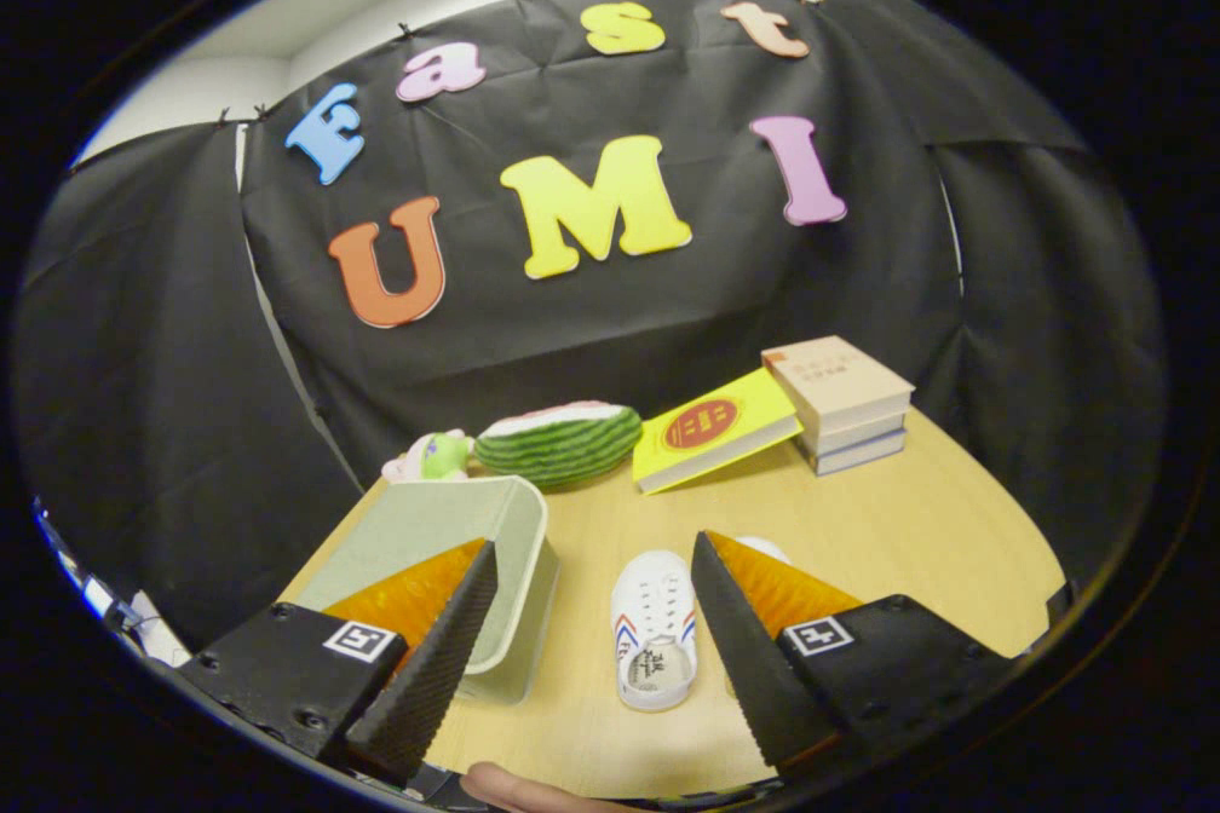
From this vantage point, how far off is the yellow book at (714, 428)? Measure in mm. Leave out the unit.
592
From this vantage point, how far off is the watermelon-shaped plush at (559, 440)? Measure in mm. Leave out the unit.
610
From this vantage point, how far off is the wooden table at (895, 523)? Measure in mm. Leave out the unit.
358
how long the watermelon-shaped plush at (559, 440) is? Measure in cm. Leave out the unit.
29.2
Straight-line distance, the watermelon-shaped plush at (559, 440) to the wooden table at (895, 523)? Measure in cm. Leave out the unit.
52.5
